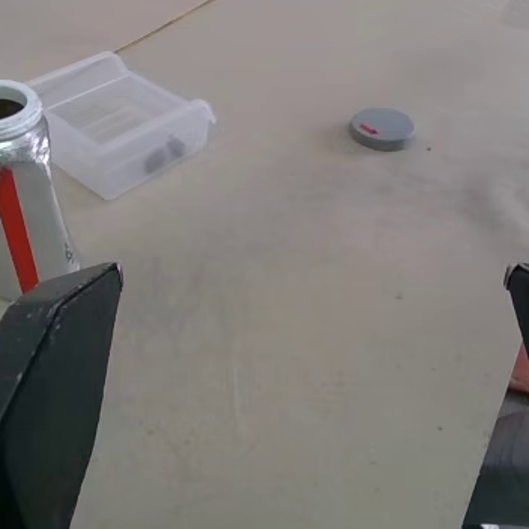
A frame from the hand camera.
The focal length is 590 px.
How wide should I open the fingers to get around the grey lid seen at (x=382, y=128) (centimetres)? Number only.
4.8
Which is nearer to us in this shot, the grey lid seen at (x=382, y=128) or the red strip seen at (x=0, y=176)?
red strip
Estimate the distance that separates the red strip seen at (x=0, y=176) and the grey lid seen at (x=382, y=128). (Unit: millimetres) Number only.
277
